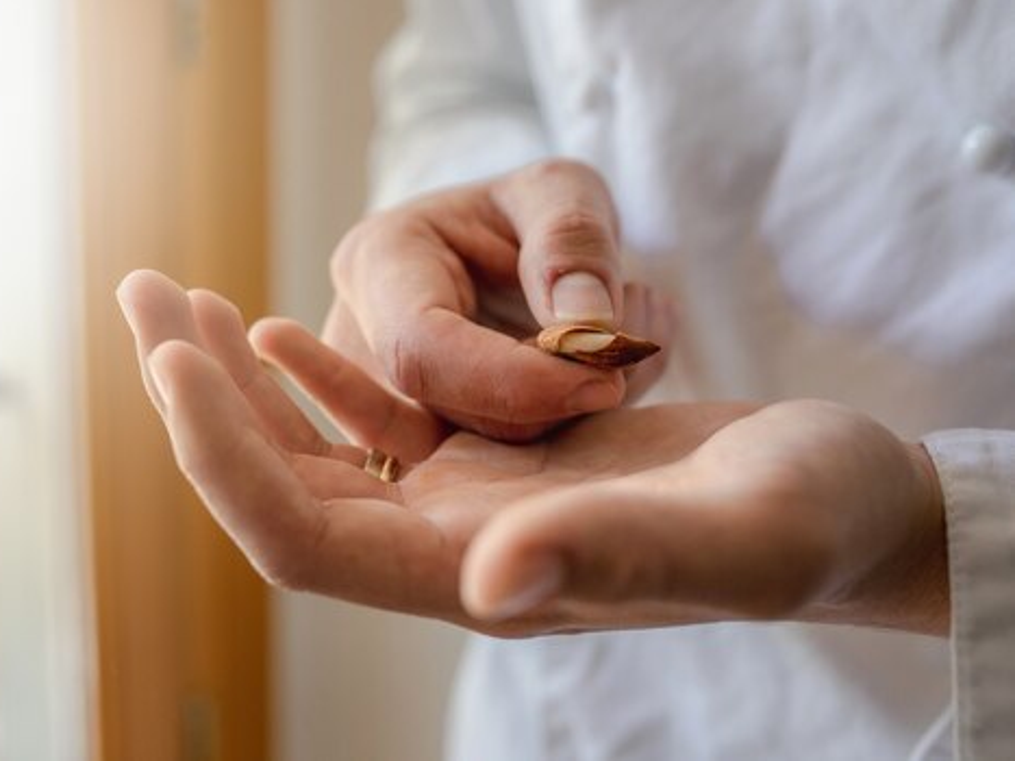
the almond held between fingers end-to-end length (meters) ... 0.024
